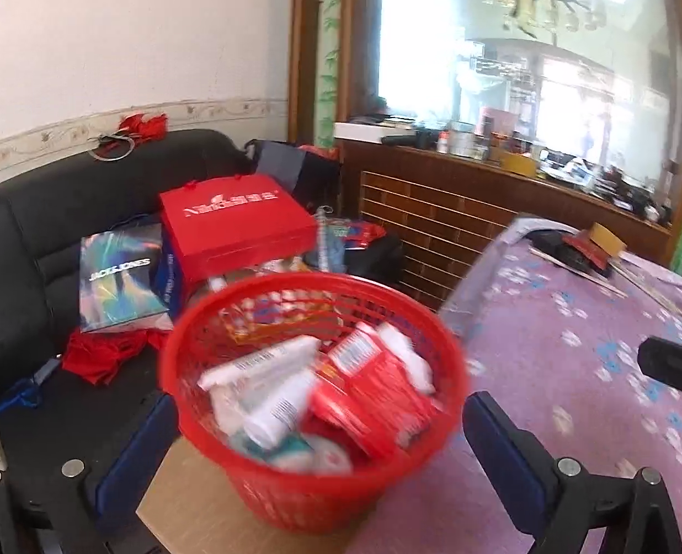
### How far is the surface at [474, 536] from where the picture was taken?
Somewhere near 129 millimeters.

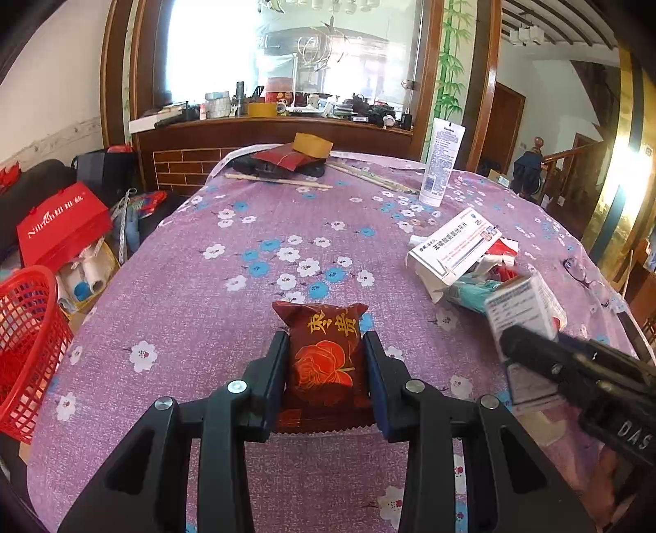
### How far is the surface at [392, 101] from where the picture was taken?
Somewhere near 838 millimeters.

